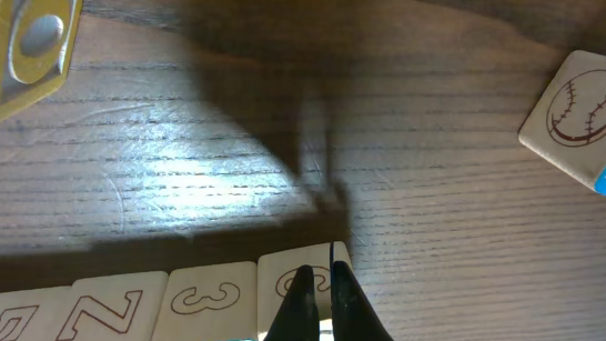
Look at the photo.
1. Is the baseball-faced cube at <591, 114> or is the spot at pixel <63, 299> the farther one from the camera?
It's the spot at pixel <63, 299>.
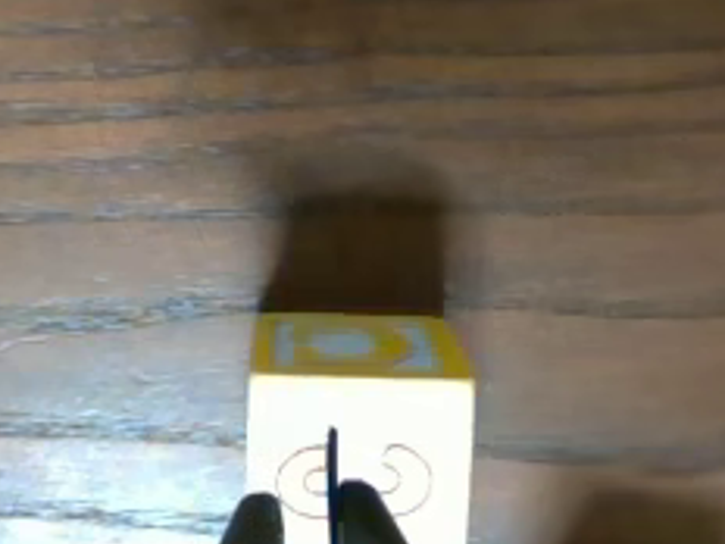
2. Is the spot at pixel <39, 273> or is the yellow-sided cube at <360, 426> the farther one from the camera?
It's the spot at pixel <39, 273>.
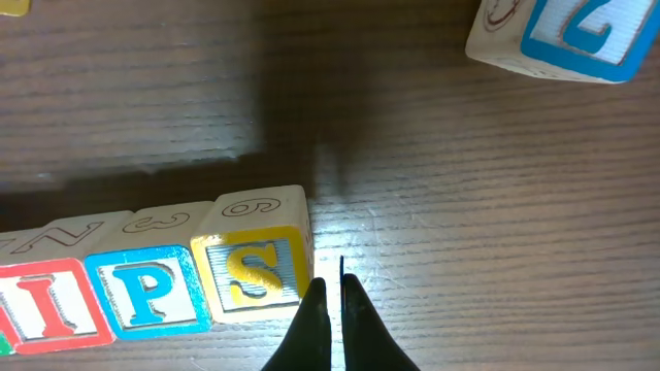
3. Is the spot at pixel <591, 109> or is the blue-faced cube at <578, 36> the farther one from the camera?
It's the spot at pixel <591, 109>.
